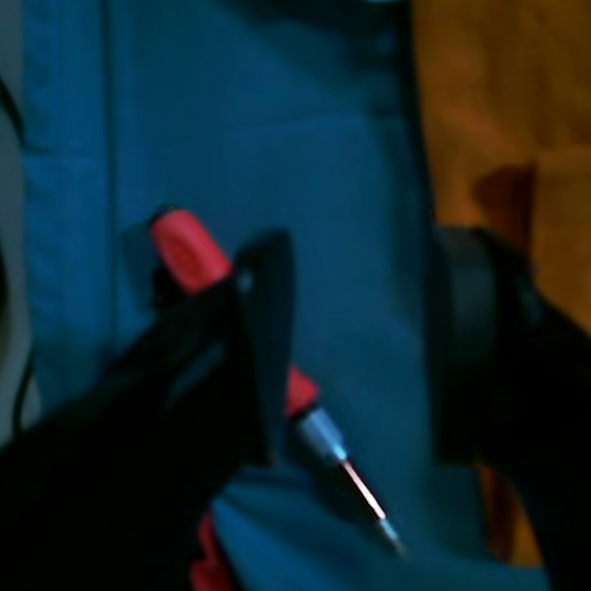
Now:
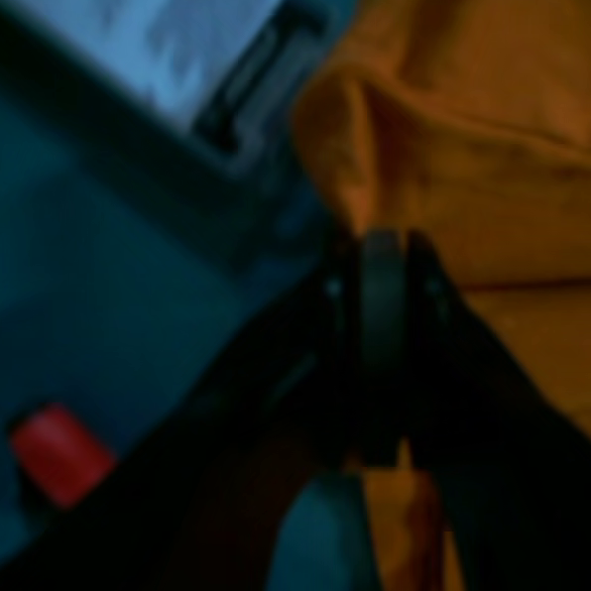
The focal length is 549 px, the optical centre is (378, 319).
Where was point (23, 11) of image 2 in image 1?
out of view
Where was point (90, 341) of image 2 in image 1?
[218, 154]
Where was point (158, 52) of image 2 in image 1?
out of view
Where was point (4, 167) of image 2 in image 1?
[162, 12]
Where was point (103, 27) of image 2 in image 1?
out of view
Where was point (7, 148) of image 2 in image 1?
out of view
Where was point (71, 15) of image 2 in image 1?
out of view
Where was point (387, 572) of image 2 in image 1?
hidden
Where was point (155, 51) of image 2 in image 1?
out of view
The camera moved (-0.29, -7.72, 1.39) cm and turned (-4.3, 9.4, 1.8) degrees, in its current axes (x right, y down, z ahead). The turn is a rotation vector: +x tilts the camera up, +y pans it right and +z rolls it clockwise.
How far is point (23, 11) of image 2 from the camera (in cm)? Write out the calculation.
In image 1: out of view, so can't triangulate
Estimated depth ≈ 13.1 cm
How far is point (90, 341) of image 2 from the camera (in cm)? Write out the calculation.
In image 1: (218, 154)
Lens distortion: small
Without the rotation = (218, 154) rotated by (4.3, -9.4, -1.8) degrees = (102, 102)
Shift in y = 102 − 341 = -239 px
Pixels from centre = 102 − 319 = -217 px
Depth = (focal length × move down − pixels from centre × move ahead) ÷ shift = (549 × (-7.72) − (-217) × 1.39) ÷ (-239) = (-4238.28 − (-301.63)) ÷ (-239) = -3936.65 ÷ (-239) = 16.5 cm
